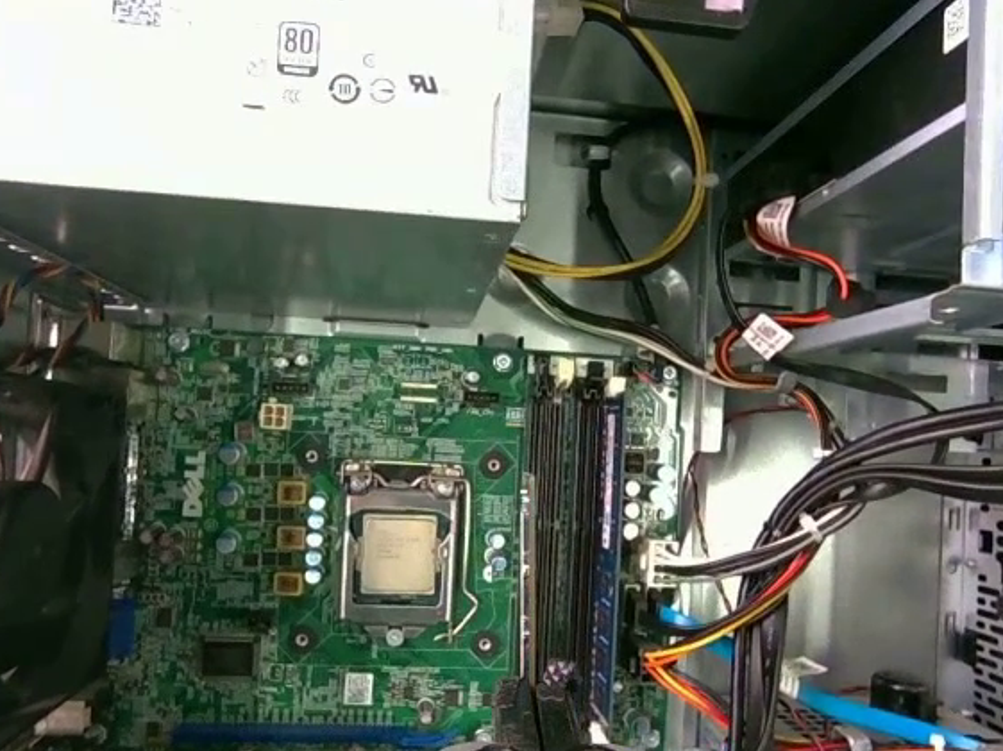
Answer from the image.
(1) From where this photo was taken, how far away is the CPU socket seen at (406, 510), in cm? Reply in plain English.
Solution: Relative to the camera, the CPU socket seen at (406, 510) sits at a depth of 28.9 cm.
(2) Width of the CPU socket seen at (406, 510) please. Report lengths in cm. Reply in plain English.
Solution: In reality, the CPU socket seen at (406, 510) is 5.0 cm wide.
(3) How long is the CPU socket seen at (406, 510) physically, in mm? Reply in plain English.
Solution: Lengthwise, the CPU socket seen at (406, 510) comes in at around 71 mm.
